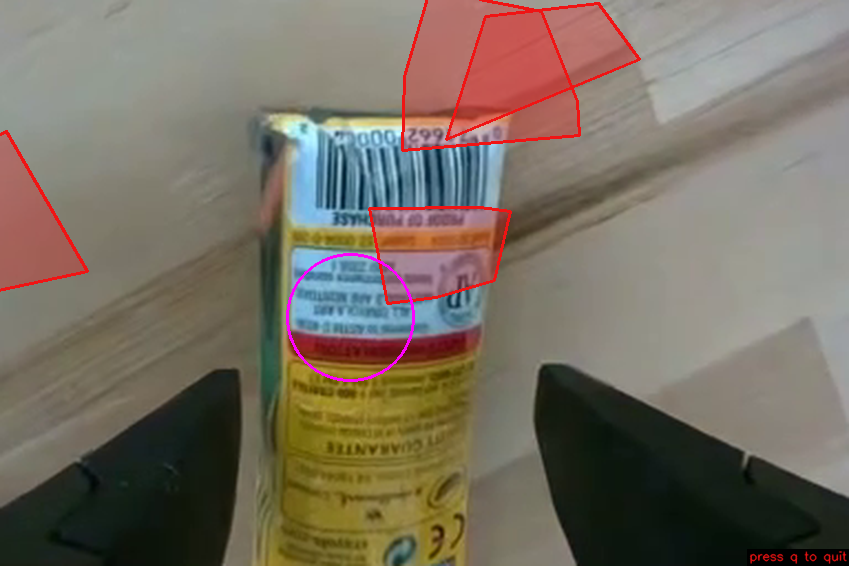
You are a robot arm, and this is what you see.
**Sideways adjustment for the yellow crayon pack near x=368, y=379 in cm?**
0.6 centimetres to the left

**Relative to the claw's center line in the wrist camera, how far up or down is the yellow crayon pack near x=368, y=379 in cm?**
0.5 centimetres up

